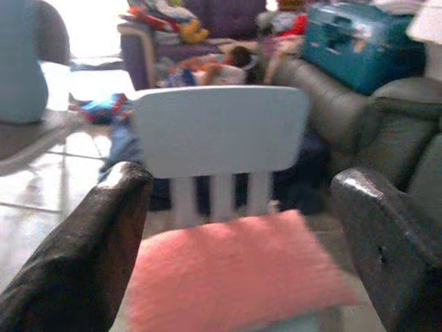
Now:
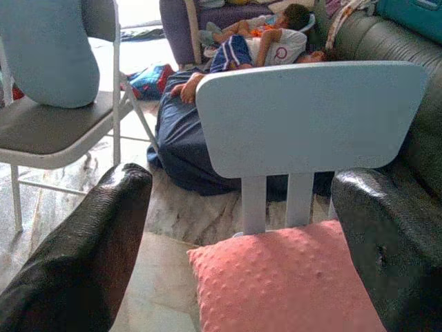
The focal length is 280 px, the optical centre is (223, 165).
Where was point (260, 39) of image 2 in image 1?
[204, 73]
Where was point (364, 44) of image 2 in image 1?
[293, 81]
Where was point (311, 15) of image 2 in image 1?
[253, 56]
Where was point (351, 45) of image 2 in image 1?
[283, 81]
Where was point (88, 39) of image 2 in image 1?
[43, 62]
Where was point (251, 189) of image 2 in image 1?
[180, 188]
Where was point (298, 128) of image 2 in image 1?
[215, 135]
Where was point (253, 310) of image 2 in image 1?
[174, 284]
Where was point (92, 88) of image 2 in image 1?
[44, 106]
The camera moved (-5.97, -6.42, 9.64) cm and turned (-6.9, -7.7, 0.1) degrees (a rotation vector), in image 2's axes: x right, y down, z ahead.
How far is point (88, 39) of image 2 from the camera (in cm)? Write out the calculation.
Match in image 1: (43, 62)
Lens distortion: small
Corrected for the turn = (43, 62) rotated by (6.9, 7.7, -0.1) degrees = (85, 31)
Shift in y = 31 − 39 = -8 px, too small to triangulate
Depth by eye ≈ 73.8 cm
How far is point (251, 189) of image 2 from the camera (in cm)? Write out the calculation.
Match in image 1: (180, 188)
Lens distortion: small
Corrected for the turn = (180, 188) rotated by (6.9, 7.7, -0.1) degrees = (218, 154)
Shift in y = 154 − 189 = -35 px
Pixels from centre = 154 − 165 = -11 px
Depth = (focal length × move down − pixels from centre × move ahead) / shift = (280 × (-6.42) − (-11) × 9.64) / (-35) = (-1797.6 − (-106.04)) / (-35) = -1691.56 / (-35) = 48.3 cm
